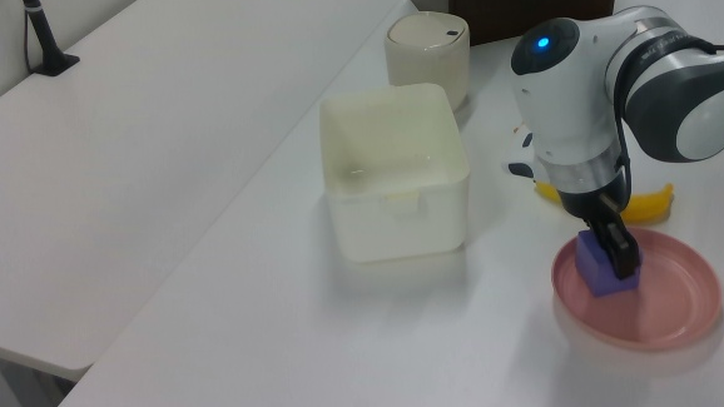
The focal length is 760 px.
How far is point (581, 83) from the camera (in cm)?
71.0
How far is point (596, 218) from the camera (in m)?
0.84
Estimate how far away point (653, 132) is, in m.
0.68
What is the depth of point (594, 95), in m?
0.73
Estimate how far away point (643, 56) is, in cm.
70.2
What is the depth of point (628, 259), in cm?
85.0
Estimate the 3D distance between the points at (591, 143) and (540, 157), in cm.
6.1
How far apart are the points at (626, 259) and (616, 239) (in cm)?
2.8
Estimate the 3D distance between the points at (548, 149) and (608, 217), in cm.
12.4
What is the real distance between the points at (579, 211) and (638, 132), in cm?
17.0
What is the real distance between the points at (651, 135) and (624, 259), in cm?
21.8
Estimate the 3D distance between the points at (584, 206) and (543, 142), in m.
0.10
